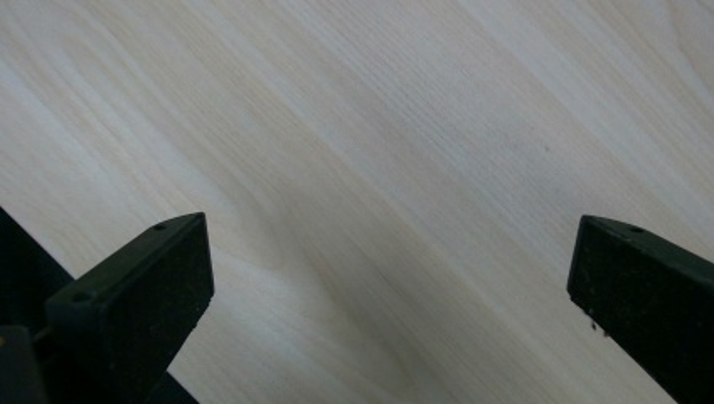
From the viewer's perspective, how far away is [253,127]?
0.147 meters

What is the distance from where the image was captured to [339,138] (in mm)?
147

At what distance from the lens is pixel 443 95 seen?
5.86 inches

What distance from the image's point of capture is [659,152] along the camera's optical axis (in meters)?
0.150

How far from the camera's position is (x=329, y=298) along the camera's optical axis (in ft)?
0.479

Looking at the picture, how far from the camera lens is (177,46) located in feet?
0.481

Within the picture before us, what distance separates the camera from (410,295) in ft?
0.482

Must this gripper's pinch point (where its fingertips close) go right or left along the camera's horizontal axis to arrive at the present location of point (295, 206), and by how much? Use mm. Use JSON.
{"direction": "left", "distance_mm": 33}

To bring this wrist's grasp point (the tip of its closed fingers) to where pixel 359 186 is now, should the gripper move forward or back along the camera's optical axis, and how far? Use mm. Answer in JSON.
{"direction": "forward", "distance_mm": 35}

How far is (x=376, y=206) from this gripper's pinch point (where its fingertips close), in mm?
35

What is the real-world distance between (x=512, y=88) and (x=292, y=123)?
0.091 meters

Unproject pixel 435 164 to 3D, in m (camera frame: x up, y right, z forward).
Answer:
(0.015, 0.032, 0.148)

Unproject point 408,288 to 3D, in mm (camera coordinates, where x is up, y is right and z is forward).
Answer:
(-35, 21, 147)

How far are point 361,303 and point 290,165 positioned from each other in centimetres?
6.2

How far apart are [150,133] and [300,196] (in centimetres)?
6.5

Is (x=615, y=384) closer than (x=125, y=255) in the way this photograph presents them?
No

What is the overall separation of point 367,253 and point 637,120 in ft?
0.409

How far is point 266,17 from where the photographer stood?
0.148 metres

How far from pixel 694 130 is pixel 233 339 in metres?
0.208

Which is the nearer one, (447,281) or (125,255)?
(125,255)

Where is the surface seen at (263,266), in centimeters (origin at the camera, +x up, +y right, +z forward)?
(-2.6, -3.7, 14.6)

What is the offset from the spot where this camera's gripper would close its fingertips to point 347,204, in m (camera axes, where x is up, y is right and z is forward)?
(0.005, -0.012, 0.035)

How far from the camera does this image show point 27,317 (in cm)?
14.0

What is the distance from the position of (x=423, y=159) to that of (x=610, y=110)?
81mm
